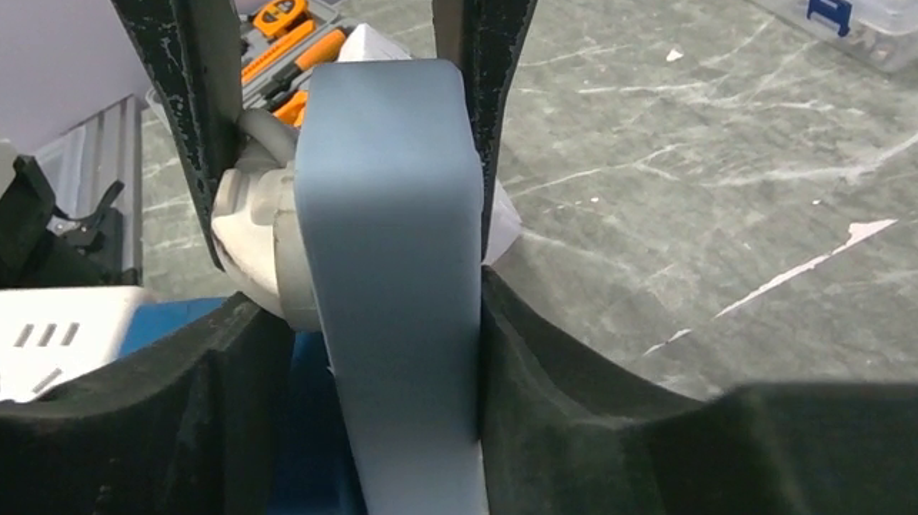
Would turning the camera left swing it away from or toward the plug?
toward

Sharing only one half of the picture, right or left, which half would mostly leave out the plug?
right

